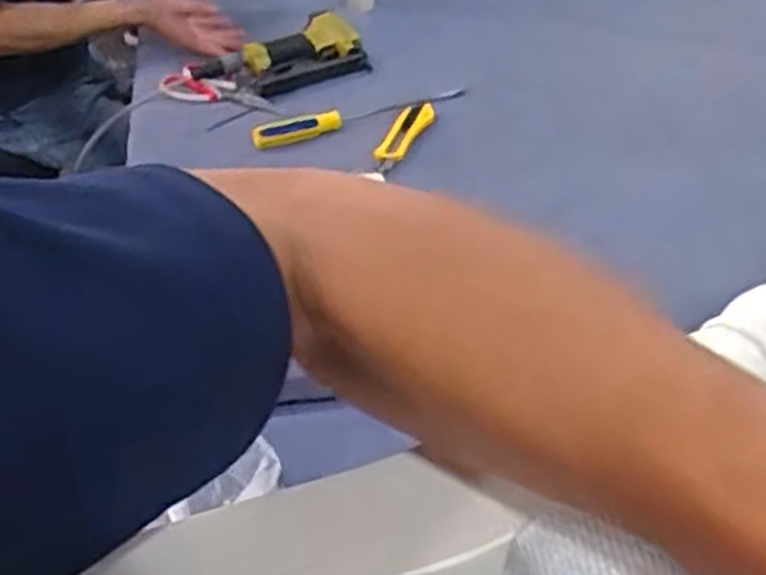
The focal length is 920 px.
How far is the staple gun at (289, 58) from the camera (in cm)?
137.0
